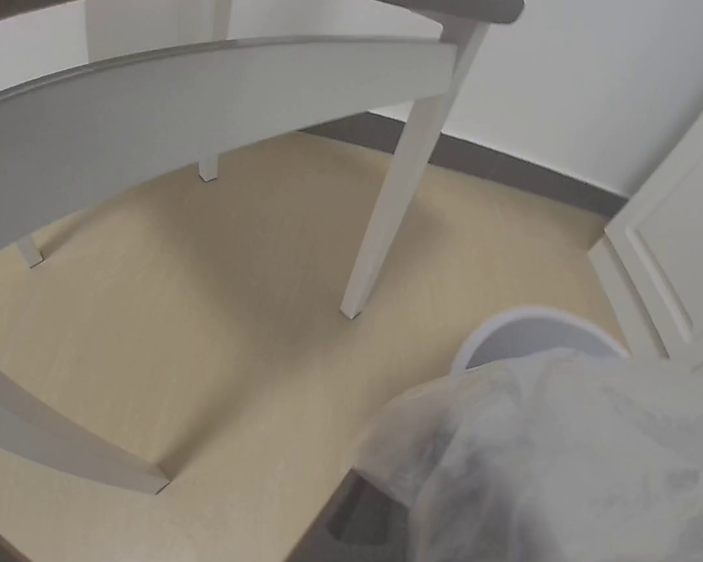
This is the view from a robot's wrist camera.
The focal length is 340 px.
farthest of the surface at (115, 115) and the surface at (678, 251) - the surface at (678, 251)
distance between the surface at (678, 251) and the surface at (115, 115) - 30.8 inches
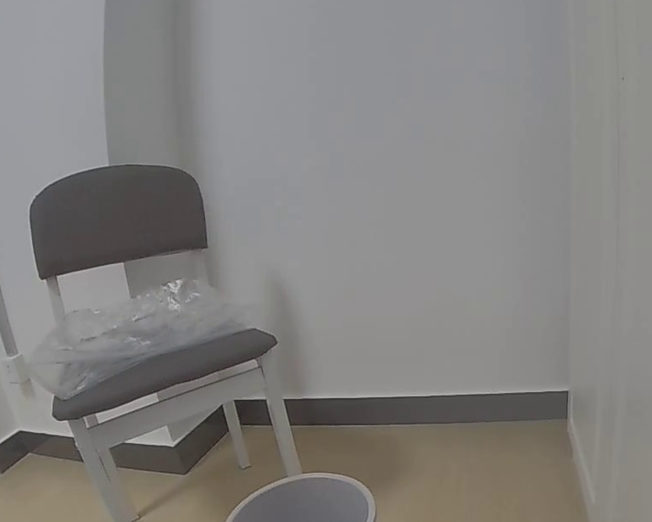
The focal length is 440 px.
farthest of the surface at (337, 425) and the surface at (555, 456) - the surface at (337, 425)
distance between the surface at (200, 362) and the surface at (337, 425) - 27.7 inches
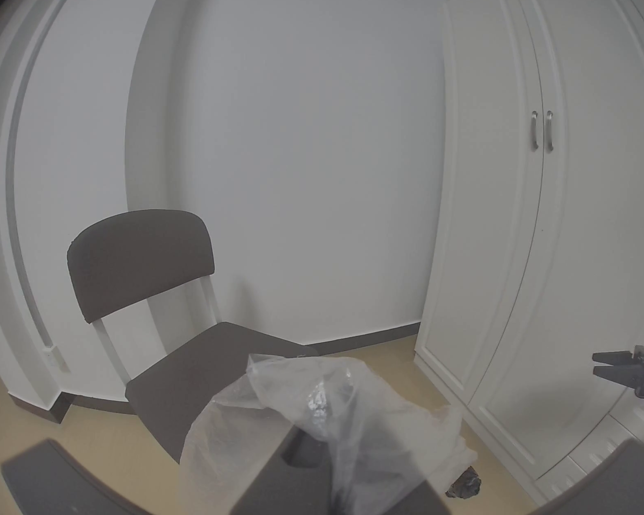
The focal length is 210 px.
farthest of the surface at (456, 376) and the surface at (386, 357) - the surface at (386, 357)
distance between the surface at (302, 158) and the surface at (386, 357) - 41.5 inches
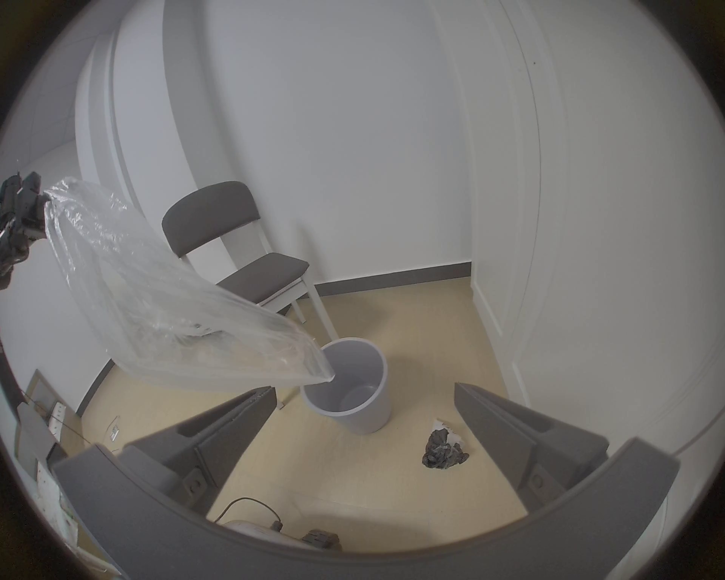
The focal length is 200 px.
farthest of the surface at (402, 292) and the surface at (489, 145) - the surface at (402, 292)
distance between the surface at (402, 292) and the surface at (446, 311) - 10.8 inches
